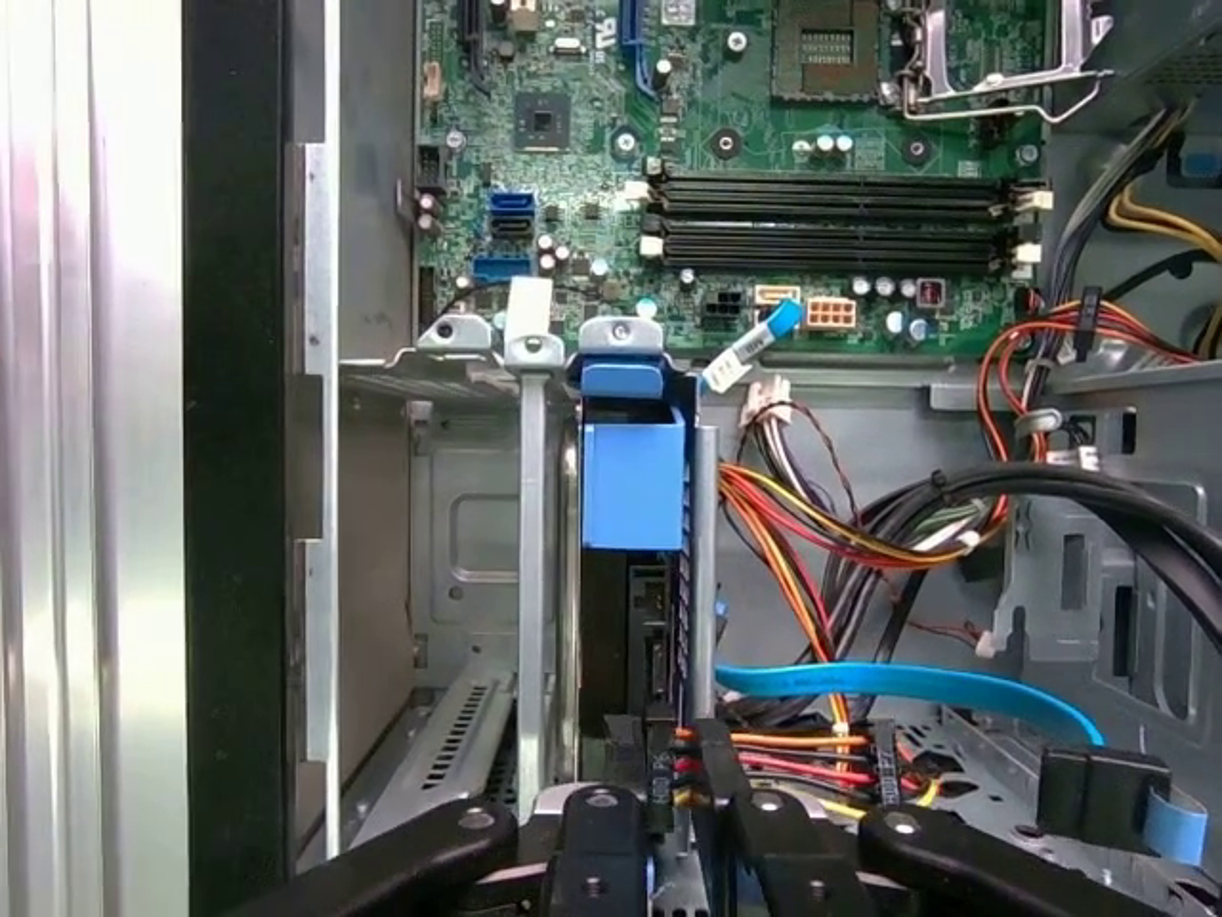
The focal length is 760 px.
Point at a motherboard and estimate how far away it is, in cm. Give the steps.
Position in the image: (701, 163)
Edge pixels: (417, 174), (1038, 179)
Apparent size = √((1038 − 417)² + (179 − 174)²) = 621 px
Actual size ≈ 23.9 cm
Distance from the camera = focal length × actual size ÷ apparent size = 760 × 23.9 ÷ 621 = 29.2 cm
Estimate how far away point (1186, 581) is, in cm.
19.7
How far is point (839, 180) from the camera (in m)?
0.284
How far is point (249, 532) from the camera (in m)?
0.140
